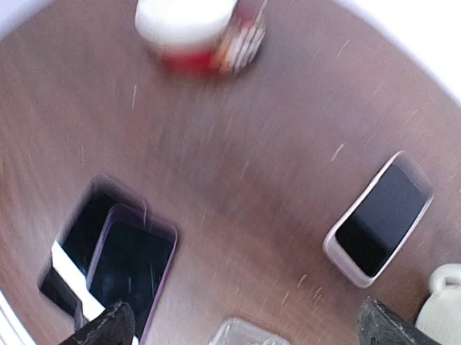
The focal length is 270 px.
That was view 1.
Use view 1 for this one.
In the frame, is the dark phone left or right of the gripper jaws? right
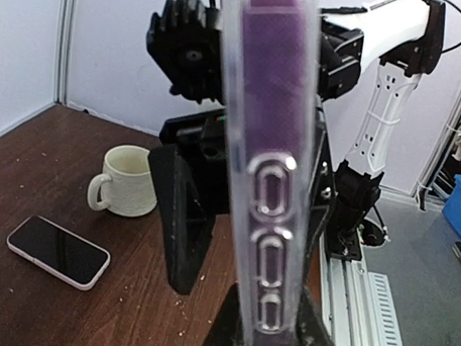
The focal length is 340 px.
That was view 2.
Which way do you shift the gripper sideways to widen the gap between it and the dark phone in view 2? right
